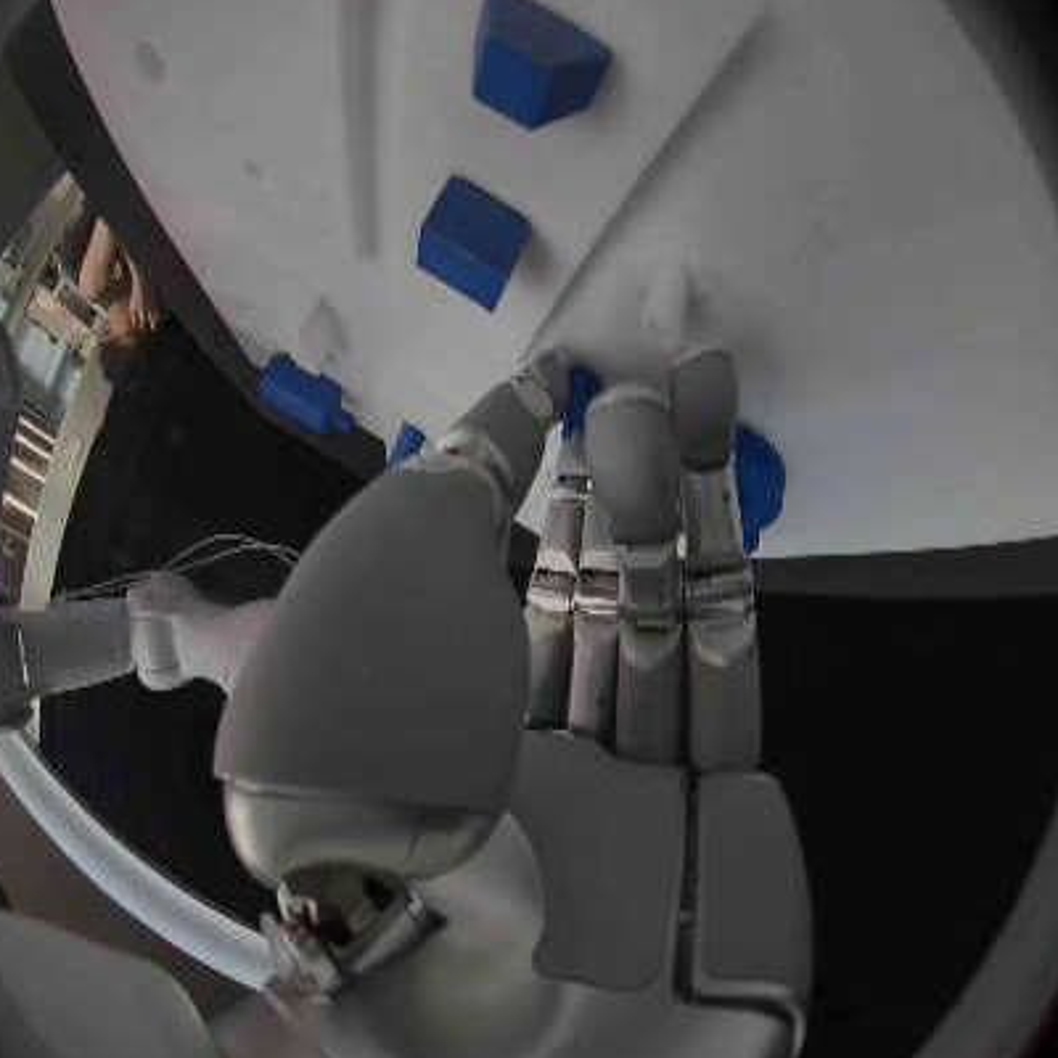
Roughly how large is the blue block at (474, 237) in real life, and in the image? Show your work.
Physical size ≈ 1.9 cm
Edge pixels: (447, 282), (496, 203)
Apparent size = √((496 − 447)² + (282 − 203)²) = 93 px
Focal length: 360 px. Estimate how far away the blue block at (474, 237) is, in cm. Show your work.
Distance from the camera = focal length × physical size ÷ apparent size = 360 × 1.9 ÷ 93 = 7.4 cm
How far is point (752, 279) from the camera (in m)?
0.062
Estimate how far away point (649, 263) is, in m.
0.074
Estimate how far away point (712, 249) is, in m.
0.062
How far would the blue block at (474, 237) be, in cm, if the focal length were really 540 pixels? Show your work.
Distance from the camera = focal length × physical size ÷ apparent size = 540 × 1.9 ÷ 93 = 11.0 cm
